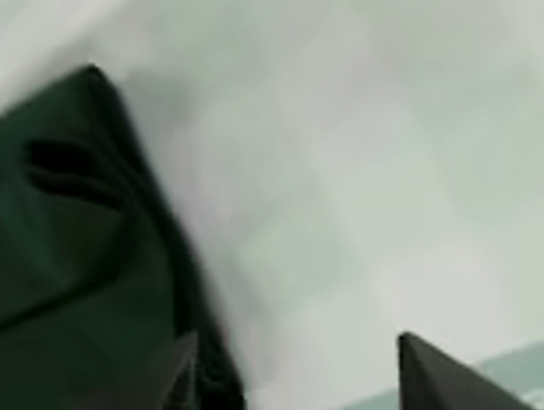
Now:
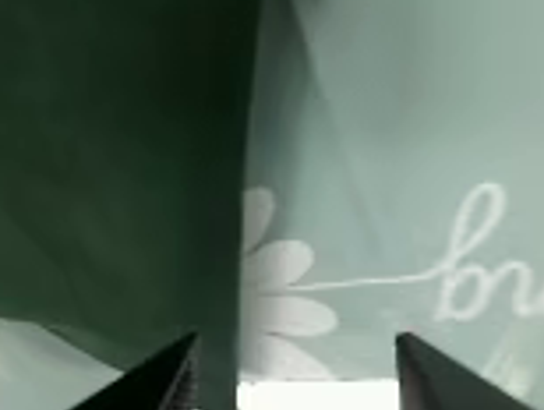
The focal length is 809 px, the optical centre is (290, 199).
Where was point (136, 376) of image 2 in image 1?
on the gripper
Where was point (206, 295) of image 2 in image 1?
out of view
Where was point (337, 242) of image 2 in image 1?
out of view
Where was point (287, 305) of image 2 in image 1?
out of view
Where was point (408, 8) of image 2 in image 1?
out of view
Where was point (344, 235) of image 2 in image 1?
out of view
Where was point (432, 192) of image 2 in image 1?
out of view
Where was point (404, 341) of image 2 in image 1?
on the gripper
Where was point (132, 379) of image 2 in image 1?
on the gripper
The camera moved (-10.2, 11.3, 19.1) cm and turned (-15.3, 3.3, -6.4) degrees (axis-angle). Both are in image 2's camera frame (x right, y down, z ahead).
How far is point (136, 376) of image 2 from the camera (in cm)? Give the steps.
In image 1: it moves with the camera, so can't triangulate
Depth by eye ≈ 16.4 cm
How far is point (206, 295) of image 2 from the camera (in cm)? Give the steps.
In image 1: out of view, so can't triangulate
Depth by eye ≈ 27.6 cm
